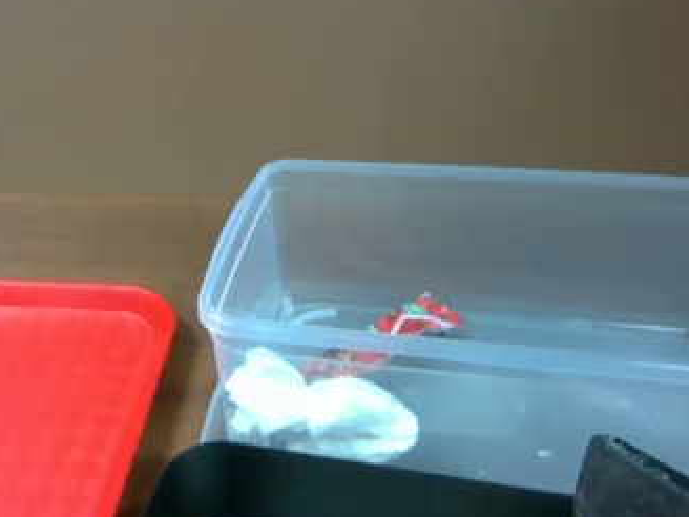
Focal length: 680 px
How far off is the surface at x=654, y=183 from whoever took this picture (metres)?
I'd say 0.40 m.
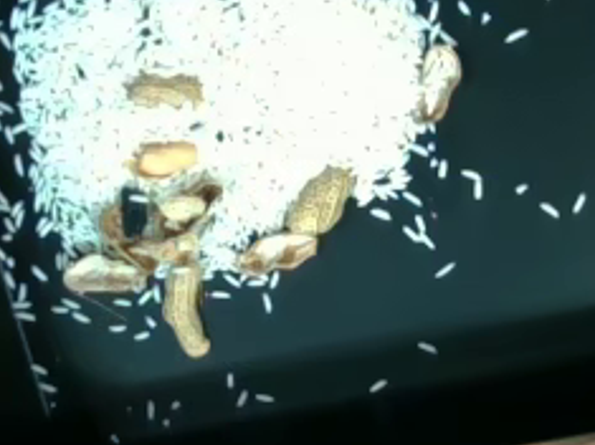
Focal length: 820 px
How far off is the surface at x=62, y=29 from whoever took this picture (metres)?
I'd say 0.26 m.
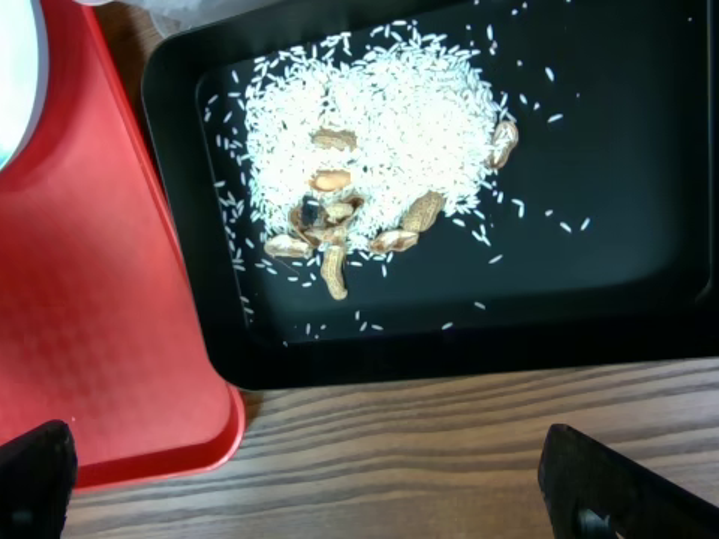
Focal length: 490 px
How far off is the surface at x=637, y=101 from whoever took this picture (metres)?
I'd say 0.24 m.
